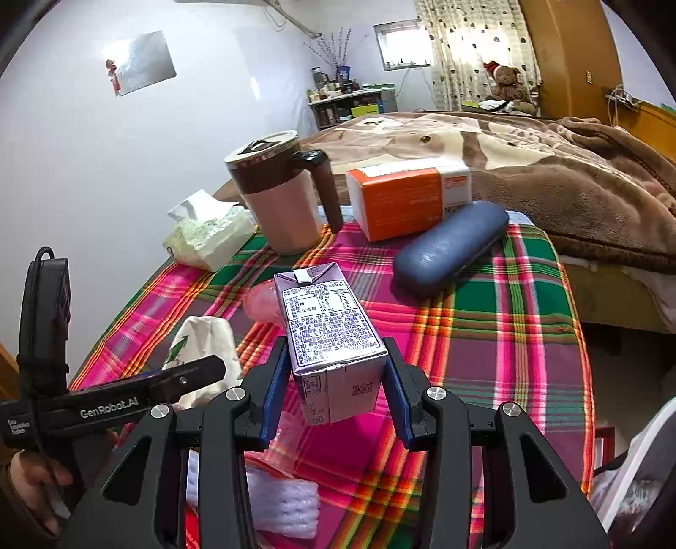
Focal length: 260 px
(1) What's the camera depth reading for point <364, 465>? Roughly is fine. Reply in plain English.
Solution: Around 121 millimetres.
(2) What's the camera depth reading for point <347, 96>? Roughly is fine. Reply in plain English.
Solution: Around 1865 millimetres.
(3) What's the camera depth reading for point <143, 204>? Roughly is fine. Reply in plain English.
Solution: Around 1021 millimetres.
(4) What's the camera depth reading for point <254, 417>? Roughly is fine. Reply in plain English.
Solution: Around 69 millimetres.
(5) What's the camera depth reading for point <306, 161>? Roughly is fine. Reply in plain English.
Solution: Around 229 millimetres.
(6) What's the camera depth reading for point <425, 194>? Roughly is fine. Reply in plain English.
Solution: Around 245 millimetres.
